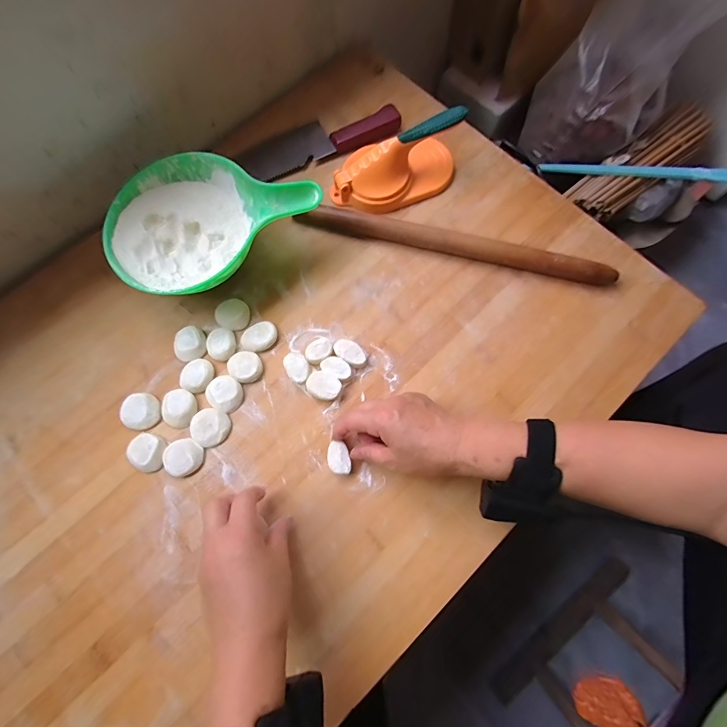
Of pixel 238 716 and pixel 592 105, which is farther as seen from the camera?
pixel 592 105

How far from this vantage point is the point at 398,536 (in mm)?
383

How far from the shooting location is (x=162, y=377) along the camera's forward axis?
427 mm

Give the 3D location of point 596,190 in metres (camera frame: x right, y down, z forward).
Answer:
(0.406, -0.301, 0.654)

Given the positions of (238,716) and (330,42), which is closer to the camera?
(238,716)

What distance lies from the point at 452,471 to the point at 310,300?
0.251 meters

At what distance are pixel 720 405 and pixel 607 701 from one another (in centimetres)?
26.6

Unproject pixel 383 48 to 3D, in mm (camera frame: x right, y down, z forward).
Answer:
(33, -516, 615)

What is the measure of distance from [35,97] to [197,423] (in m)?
0.352

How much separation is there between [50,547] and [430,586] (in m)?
0.385

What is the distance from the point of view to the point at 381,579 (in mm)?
375

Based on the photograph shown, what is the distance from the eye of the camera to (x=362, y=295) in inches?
17.81

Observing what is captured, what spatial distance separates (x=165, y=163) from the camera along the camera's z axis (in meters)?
0.433

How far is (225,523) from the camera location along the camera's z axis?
1.042 ft

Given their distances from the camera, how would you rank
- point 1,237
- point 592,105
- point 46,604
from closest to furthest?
point 46,604, point 1,237, point 592,105

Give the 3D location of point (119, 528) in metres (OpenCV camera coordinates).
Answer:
(-0.252, 0.170, 0.388)

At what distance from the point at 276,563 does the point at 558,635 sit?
0.558m

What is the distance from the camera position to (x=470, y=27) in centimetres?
66.8

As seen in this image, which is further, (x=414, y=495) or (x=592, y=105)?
(x=592, y=105)

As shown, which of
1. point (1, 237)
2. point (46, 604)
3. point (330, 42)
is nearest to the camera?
point (46, 604)

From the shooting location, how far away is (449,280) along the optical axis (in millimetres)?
458

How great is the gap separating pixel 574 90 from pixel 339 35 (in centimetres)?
37.5

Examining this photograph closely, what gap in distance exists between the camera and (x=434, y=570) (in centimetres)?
37.9
